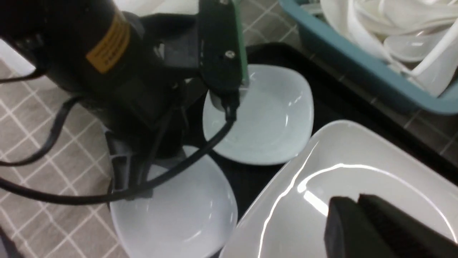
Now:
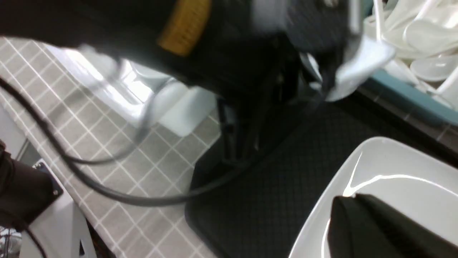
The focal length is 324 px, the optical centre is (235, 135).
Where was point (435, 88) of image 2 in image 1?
[410, 69]
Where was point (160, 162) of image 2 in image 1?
[80, 134]
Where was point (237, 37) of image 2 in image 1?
moved
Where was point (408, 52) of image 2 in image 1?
[383, 26]
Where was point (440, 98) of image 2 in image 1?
[414, 81]
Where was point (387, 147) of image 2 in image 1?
[351, 132]
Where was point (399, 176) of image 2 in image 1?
[359, 167]
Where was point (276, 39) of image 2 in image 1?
moved
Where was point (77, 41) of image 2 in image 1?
moved
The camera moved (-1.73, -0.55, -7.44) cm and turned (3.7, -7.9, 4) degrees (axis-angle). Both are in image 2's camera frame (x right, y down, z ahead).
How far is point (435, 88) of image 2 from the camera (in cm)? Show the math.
Match in image 1: (410, 69)
Lens distortion: small
Without the rotation = (410, 69) rotated by (-3.7, 7.9, -4) degrees = (465, 71)
Shift in x = 465 - 435 = 30 px
Pixels from centre = 465 - 235 = 230 px
Depth = (focal length × move right - pixels from centre × move ahead) / shift = (324 × (-1.73) - 230 × (-7.44)) / 30 = (-560.52 - (-1711.2)) / 30 = 1150.68 / 30 = 38.4 cm
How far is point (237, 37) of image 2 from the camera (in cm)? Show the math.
Match in image 1: it moved, so can't triangulate
Estimated depth ≈ 19.9 cm
